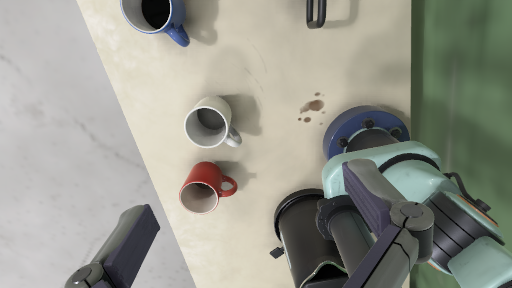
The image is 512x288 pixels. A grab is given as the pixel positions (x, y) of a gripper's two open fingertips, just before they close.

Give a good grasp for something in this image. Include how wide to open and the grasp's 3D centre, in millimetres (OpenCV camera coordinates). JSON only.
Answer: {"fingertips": [[194, 103], [232, 123]], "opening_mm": 90, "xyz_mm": [-89, -65, 559]}

